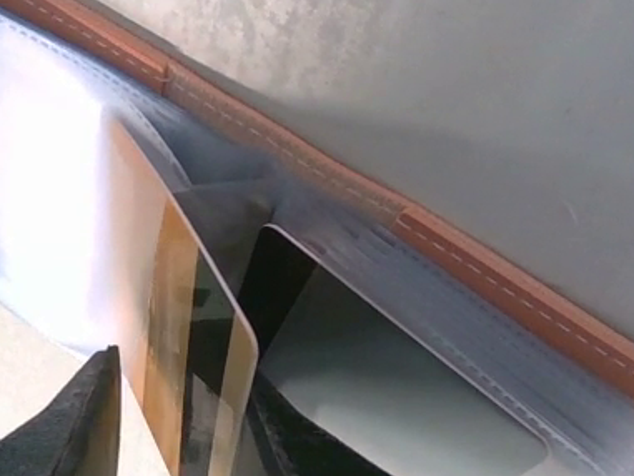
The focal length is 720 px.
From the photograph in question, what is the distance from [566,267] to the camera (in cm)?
11.0

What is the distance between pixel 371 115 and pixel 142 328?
7.2cm

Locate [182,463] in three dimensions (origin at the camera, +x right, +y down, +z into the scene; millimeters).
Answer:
(-29, 48, 148)

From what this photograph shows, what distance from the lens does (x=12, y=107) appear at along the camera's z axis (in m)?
0.130

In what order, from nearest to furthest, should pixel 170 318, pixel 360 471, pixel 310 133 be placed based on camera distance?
1. pixel 360 471
2. pixel 310 133
3. pixel 170 318

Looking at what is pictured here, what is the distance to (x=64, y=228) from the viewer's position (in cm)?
14.9

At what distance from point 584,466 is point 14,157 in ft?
0.378

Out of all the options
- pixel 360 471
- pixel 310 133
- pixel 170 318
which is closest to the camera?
pixel 360 471

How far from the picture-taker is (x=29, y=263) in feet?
0.538

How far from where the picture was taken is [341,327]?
0.396 feet

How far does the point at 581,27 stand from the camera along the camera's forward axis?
0.287 feet

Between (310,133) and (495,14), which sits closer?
(495,14)

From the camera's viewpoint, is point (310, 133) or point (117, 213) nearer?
point (310, 133)

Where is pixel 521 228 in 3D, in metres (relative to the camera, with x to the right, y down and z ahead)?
(0.028, -0.001, 0.109)

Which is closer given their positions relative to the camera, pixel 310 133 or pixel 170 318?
pixel 310 133

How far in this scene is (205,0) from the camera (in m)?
0.106

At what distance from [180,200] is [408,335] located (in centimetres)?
4.2

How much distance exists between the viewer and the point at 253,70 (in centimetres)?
11.1

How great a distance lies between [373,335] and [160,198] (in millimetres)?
42

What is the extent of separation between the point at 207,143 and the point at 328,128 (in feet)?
0.070

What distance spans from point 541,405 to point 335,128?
51mm

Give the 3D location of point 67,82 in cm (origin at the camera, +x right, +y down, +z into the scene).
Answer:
(-4.4, -2.7, 12.1)

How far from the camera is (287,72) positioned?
0.108 metres
